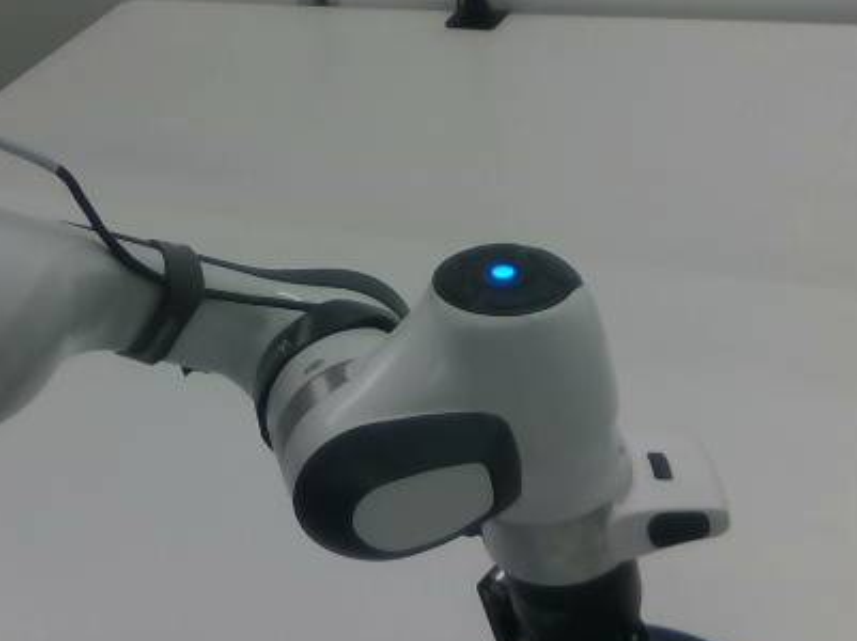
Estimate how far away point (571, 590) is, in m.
0.698
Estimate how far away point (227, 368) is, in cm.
71.6
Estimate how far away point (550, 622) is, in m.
0.716
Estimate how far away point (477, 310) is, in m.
0.606
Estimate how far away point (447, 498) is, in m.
0.618
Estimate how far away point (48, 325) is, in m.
0.560
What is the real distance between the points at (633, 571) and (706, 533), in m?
0.053
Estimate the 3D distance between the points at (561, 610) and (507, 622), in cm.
11.0
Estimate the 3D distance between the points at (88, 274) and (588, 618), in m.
0.333
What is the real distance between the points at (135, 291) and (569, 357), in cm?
21.9
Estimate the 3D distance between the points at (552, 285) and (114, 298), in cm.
21.6
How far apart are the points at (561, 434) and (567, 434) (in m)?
0.003
